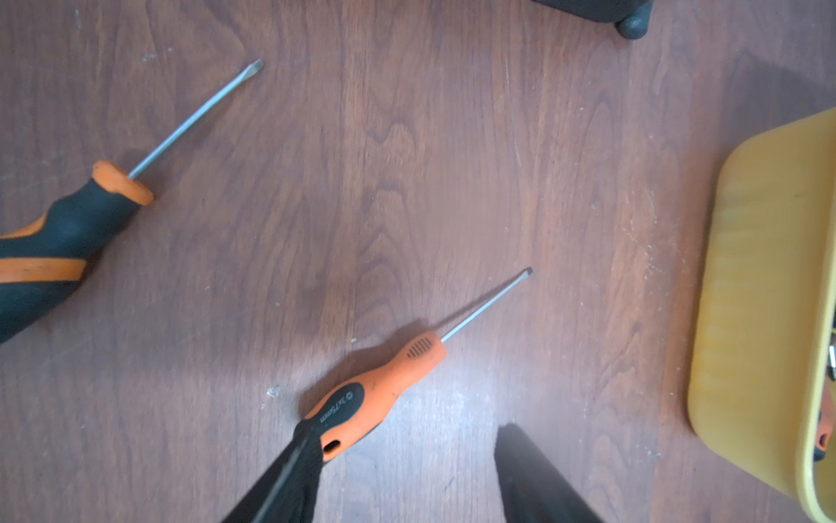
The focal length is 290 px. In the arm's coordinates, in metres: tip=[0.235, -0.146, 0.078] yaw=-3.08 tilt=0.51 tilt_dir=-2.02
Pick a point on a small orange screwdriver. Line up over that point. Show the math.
Small orange screwdriver: pixel (375, 390)
Going straight down, the gripper lands at: (384, 376)
Offset right in the picture ≈ -0.005 m
Offset up in the picture ≈ -0.005 m
Picture right, in the arm's axes = (cos(yaw), sin(yaw)) = (cos(-3.08), sin(-3.08)) = (-0.998, -0.062)
Picture up, in the arm's axes = (-sin(yaw), cos(yaw)) = (0.062, -0.998)
Move = offset right · picture right + offset up · picture up = -0.005 · (-0.998, -0.062) + (-0.005) · (0.062, -0.998) = (0.005, 0.005) m
New position = tip + move = (0.235, -0.146) + (0.005, 0.005) = (0.240, -0.141) m
Distance to move = √(0.005² + 0.005²) = 0.007 m
Already lined up (within 0.02 m)? 0.007 < 0.02, so yes
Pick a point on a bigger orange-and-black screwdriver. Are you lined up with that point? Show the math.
Bigger orange-and-black screwdriver: pixel (68, 225)
Going straight down, the gripper lands at: (384, 376)
Offset right in the picture ≈ -0.120 m
Offset up in the picture ≈ 0.068 m
Picture right, in the arm's axes = (cos(yaw), sin(yaw)) = (cos(-3.08), sin(-3.08)) = (-0.998, -0.062)
Picture up, in the arm's axes = (-sin(yaw), cos(yaw)) = (0.062, -0.998)
Move = offset right · picture right + offset up · picture up = -0.120 · (-0.998, -0.062) + 0.068 · (0.062, -0.998) = (0.124, -0.060) m
New position = tip + move = (0.235, -0.146) + (0.124, -0.060) = (0.359, -0.206) m
Distance to move = √(0.124² + (-0.060)²) = 0.138 m
Lined up (within 0.02 m)? 0.138 ≥ 0.02, so no
